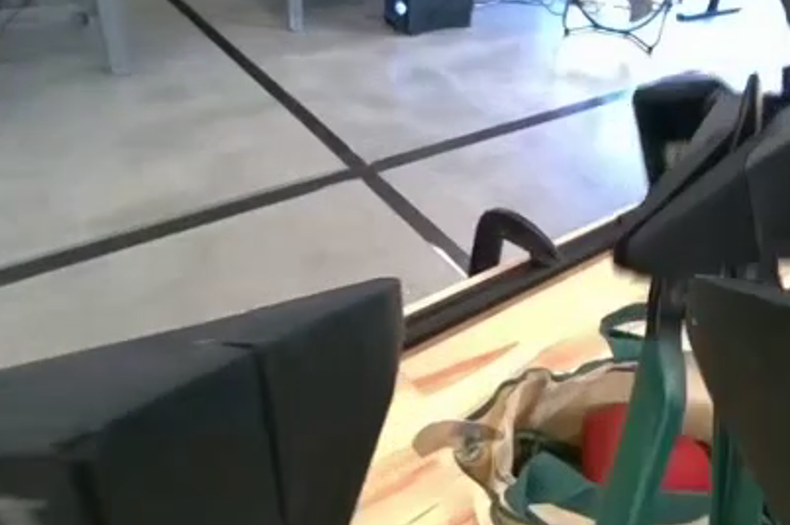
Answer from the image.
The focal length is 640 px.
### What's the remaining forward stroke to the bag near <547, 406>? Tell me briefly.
Around 209 millimeters to go.

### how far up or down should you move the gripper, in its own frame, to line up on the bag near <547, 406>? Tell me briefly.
Approximately 185 millimeters down.

